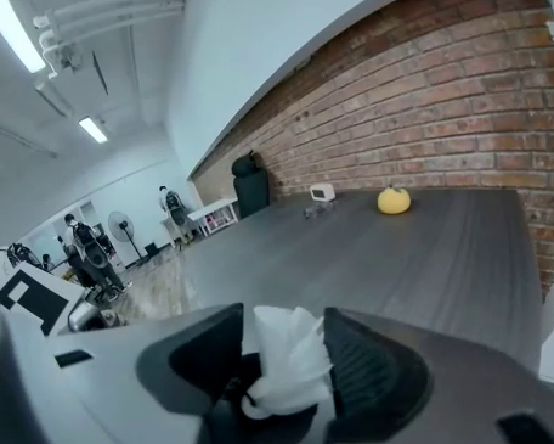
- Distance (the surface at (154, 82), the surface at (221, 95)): 2525 mm
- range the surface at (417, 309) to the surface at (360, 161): 688 mm
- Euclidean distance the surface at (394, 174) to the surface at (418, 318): 618 mm
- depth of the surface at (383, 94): 527 mm
